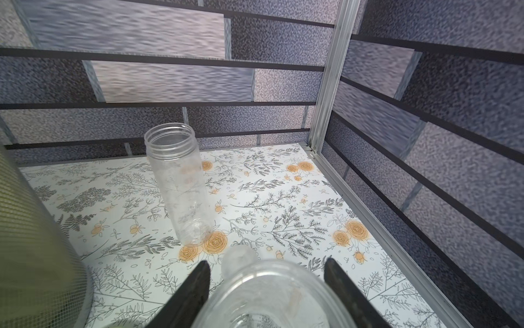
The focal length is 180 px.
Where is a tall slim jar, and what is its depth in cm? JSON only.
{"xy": [172, 145], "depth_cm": 20.0}
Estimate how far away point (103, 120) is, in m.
0.441
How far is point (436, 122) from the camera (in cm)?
30.6
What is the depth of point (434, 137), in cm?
31.1
